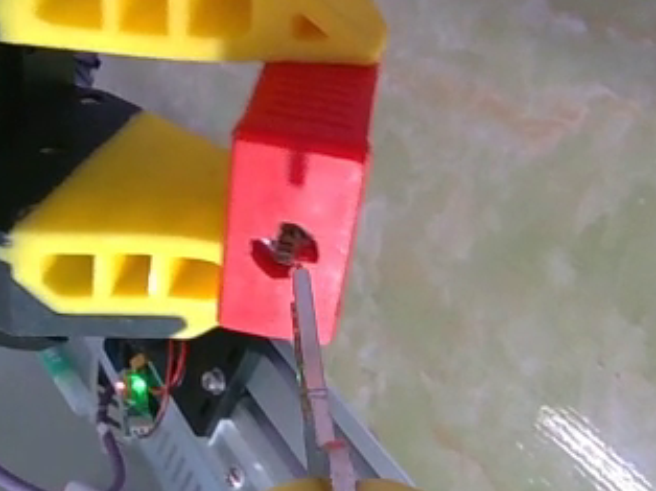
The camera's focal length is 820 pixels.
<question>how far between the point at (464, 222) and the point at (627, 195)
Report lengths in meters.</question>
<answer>Around 0.073 meters</answer>
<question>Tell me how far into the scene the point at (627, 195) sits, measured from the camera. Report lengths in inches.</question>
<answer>Around 11.3 inches</answer>
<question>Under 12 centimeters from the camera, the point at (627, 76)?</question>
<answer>No</answer>
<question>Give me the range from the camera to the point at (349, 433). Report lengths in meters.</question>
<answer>Around 0.369 meters</answer>
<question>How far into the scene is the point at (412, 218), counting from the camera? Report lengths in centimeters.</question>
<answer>Around 36.4 centimeters</answer>
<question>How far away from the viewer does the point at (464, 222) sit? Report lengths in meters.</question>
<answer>Around 0.340 meters</answer>
